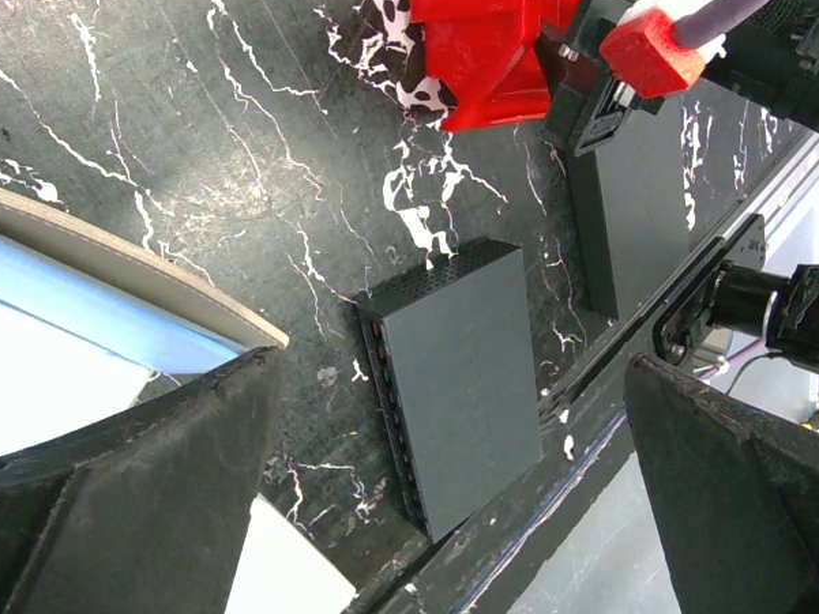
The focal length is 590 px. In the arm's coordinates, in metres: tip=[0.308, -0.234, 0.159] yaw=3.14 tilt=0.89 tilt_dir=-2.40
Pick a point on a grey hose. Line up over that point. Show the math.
Grey hose: at (732, 14)
Going straight down, the gripper lands at: (225, 254)
Offset right in the image ≈ 0.048 m
Offset up in the image ≈ 0.082 m
Image right, in the arm's axes = (cos(yaw), sin(yaw)) = (cos(3.14), sin(3.14)) = (-1.000, 0.002)
Image up, in the arm's axes = (-sin(yaw), cos(yaw)) = (-0.002, -1.000)
Move = offset right · image right + offset up · image up = 0.048 · (-1.000, 0.002) + 0.082 · (-0.002, -1.000) = (-0.048, -0.082) m
Target = tip + move = (0.308, -0.234) + (-0.048, -0.082) = (0.260, -0.316) m
Distance to move = √((-0.048)² + (-0.082)²) = 0.095 m
Lined up before the move (within 0.02 m)? 0.095 ≥ 0.02, so no
